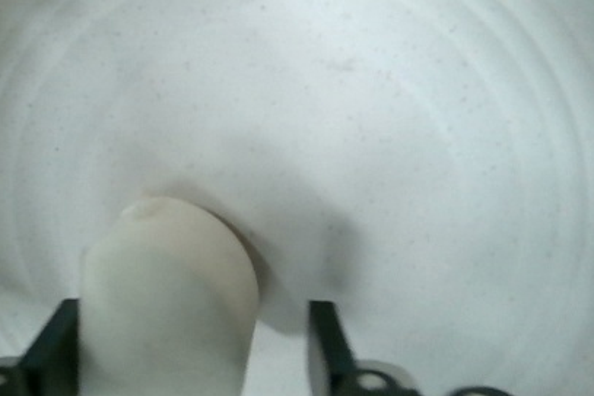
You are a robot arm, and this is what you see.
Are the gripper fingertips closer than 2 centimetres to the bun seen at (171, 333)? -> No
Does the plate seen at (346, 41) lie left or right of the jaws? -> I'd say right.
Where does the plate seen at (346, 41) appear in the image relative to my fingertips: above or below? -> In the image, the plate seen at (346, 41) is above the fingertips.
